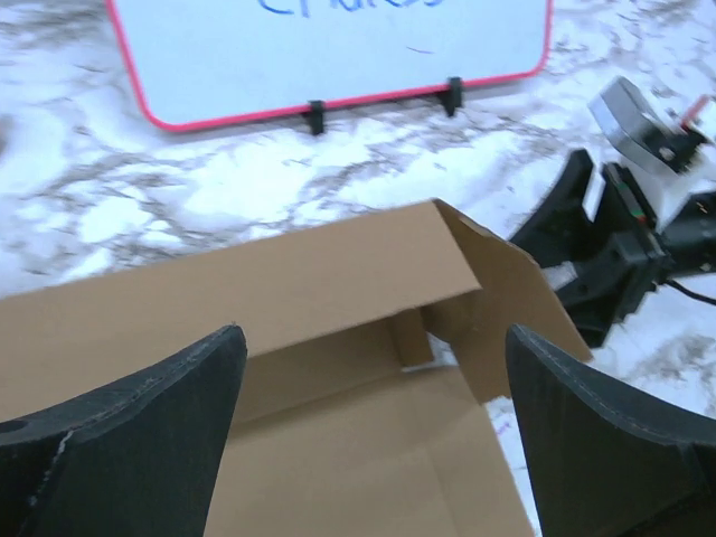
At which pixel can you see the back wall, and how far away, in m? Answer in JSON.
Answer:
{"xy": [198, 291], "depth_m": 0.229}

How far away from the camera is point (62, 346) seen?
21.2 centimetres

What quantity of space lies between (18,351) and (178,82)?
11.58 inches

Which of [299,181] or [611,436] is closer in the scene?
[611,436]

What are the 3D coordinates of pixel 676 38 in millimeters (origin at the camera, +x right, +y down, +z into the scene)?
(443, -321, 638)

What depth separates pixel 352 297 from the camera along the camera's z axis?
228mm

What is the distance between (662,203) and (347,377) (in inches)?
10.49

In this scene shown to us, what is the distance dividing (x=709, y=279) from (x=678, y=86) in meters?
0.275

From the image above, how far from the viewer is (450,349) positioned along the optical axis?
0.428 metres

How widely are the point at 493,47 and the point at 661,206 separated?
310 millimetres

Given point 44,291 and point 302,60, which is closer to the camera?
point 44,291

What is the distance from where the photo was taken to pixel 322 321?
22.1cm

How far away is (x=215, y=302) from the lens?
226mm

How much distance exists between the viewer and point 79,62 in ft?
1.583

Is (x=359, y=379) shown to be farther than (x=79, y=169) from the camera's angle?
No

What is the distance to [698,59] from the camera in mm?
630

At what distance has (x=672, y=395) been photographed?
443 millimetres

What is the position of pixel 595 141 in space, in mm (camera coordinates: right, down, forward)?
(278, -149, 546)
